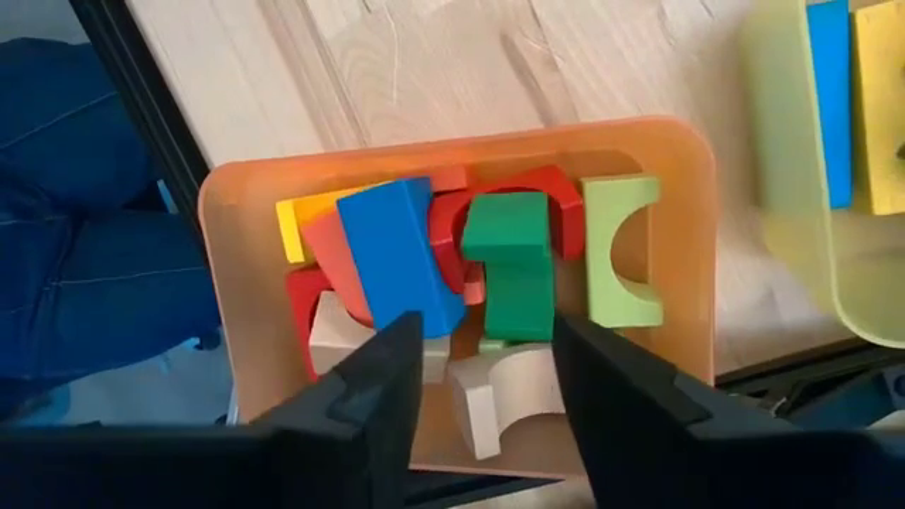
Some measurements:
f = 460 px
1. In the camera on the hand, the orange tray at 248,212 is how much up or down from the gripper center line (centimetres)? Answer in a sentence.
Relative to where the jaws point in the wrist view, the orange tray at 248,212 is 0.4 centimeters up.
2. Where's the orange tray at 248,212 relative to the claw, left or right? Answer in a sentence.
Aligning the TCP with the orange tray at 248,212 requires a shift to the left.
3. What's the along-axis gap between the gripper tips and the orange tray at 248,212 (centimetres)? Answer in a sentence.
Depth-wise, along the approach, the orange tray at 248,212 lies in front of the fingers by 9.2 centimeters.
